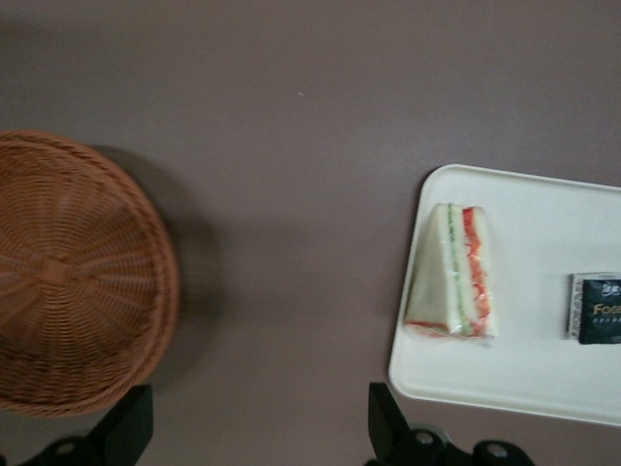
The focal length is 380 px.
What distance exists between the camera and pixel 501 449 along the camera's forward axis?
9.8 centimetres

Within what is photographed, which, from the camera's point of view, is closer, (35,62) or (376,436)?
(376,436)

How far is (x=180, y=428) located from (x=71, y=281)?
0.214 metres

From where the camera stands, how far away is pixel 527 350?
42.7 centimetres

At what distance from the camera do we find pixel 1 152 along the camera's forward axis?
36.4 centimetres

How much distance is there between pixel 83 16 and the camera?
394 millimetres

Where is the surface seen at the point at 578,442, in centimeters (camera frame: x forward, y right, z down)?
(44.0, 31.1, 23.9)

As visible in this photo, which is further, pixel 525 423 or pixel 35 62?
pixel 525 423

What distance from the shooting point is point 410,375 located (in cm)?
43.5

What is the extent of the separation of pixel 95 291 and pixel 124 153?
0.156m

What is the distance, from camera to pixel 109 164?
14.14 inches

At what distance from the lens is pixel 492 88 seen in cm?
39.4

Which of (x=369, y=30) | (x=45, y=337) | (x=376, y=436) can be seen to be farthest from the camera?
(x=45, y=337)

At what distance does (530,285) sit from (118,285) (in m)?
0.457

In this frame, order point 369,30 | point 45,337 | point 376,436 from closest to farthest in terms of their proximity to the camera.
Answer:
point 376,436 < point 369,30 < point 45,337

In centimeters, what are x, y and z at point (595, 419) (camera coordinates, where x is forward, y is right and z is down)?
(43.6, 32.8, 21.1)

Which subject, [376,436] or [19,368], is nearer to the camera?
[376,436]

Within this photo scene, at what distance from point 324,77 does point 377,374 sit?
33.6 cm

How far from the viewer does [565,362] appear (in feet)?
1.403

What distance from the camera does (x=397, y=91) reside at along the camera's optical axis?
0.397m

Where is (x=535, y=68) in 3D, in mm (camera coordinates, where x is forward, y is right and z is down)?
(391, 232, -177)

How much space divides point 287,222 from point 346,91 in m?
0.153
